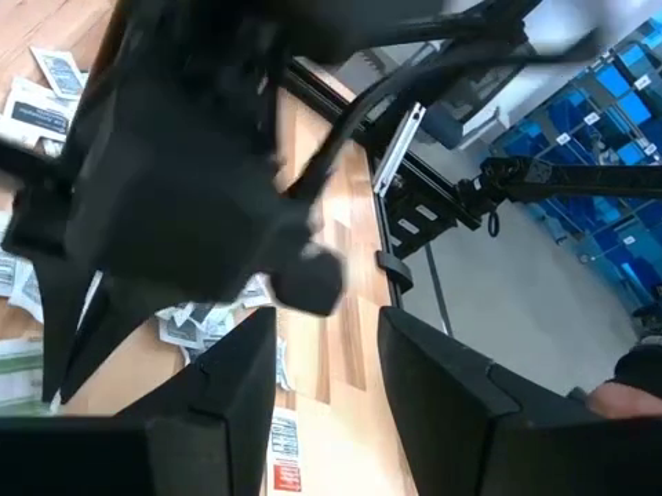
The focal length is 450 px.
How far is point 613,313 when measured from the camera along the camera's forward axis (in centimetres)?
496.7

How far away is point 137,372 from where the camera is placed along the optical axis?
0.839ft

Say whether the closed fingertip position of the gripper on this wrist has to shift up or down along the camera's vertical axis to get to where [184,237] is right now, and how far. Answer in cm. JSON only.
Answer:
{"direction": "up", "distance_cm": 2.3}

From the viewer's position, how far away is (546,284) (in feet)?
13.13

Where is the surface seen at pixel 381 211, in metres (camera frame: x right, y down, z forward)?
(0.068, -0.051, 0.633)

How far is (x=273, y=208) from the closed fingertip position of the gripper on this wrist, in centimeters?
3.4

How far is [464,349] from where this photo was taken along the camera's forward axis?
0.275ft

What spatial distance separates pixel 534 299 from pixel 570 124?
172.7 cm

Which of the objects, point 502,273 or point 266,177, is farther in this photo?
point 502,273

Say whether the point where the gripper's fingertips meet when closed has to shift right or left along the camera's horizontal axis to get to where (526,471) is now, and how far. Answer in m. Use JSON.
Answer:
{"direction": "right", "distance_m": 0.023}

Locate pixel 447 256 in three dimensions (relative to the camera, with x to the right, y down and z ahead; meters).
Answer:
(0.726, 0.057, 2.893)

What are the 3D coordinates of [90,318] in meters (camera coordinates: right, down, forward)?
(-0.101, 0.030, 0.178)

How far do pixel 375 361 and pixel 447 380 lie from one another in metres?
0.36

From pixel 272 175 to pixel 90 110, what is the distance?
67mm

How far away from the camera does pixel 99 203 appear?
101mm

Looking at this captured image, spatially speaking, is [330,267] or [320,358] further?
[320,358]

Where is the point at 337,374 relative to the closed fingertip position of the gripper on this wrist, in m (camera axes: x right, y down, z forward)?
(0.005, 0.086, 0.268)

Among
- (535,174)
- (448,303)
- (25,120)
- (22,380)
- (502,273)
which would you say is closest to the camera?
(22,380)

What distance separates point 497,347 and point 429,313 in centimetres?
56.7

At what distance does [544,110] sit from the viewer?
4219mm

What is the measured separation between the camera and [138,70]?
0.12 meters

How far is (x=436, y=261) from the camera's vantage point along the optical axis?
108.26 inches

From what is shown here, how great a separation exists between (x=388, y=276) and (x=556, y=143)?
4.33m

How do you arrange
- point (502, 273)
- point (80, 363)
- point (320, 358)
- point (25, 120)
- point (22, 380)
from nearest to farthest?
point (80, 363) < point (22, 380) < point (25, 120) < point (320, 358) < point (502, 273)

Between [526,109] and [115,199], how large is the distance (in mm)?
4564

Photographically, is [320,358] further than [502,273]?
No

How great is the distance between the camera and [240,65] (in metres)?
0.13
